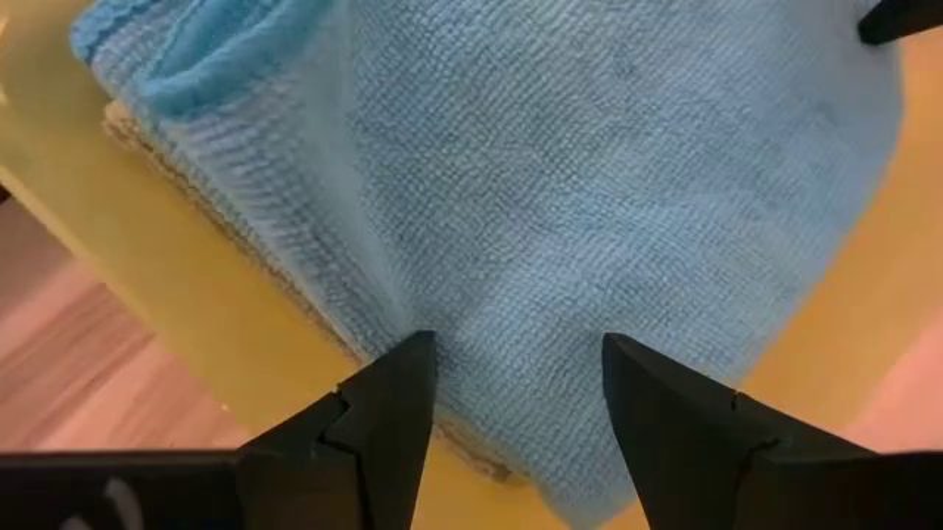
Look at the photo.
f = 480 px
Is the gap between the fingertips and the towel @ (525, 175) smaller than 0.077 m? Yes.
